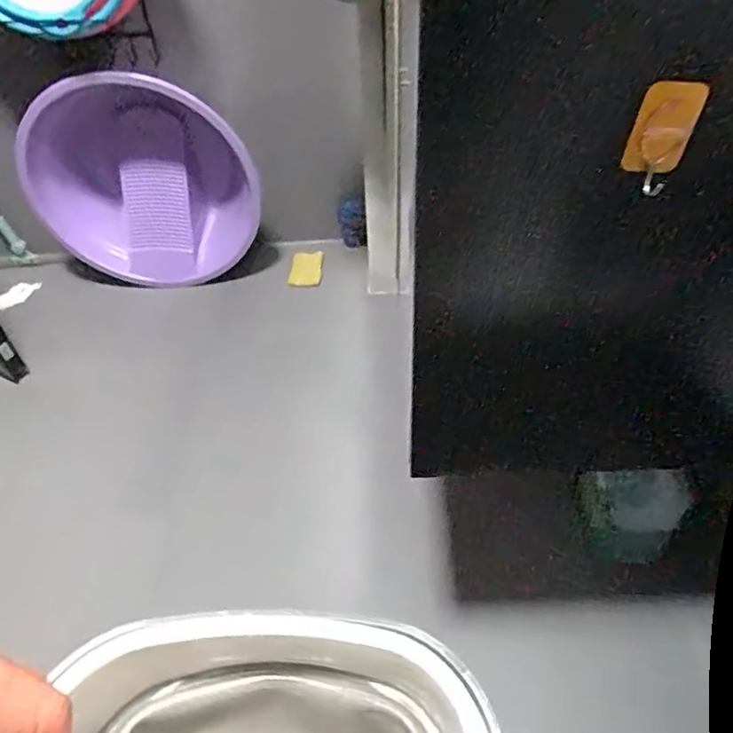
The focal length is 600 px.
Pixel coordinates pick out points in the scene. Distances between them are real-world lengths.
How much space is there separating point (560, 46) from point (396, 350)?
1.06 m

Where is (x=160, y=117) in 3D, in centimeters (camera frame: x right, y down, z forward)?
(-44.0, -53.0, 127.4)

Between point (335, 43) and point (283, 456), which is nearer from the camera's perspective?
point (335, 43)

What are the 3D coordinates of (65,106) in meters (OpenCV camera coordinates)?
(-0.644, -0.554, 1.277)

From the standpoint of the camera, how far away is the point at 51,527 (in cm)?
138.3

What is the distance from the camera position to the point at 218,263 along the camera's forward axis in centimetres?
148.7

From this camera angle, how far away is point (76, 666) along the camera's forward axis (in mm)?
315

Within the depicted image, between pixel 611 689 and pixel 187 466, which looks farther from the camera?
pixel 187 466

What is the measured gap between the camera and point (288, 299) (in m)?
1.47

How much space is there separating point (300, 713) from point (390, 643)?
9.2 centimetres

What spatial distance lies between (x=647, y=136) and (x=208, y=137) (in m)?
1.09

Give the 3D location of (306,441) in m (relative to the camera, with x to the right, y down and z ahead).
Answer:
(-0.148, 0.185, 1.475)

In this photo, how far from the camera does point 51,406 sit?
4.795ft

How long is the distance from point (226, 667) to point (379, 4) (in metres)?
0.83

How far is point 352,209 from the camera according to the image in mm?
1377

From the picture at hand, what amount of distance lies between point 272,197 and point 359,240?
23.7cm

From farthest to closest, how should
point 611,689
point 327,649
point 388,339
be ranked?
point 388,339
point 611,689
point 327,649

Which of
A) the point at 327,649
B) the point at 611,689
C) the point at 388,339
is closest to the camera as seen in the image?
the point at 327,649

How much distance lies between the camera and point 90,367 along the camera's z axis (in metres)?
1.51

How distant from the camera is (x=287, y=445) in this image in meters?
1.49

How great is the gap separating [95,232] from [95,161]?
0.16 m

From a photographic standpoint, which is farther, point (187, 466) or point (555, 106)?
point (187, 466)

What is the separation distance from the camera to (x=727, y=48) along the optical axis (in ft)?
1.12
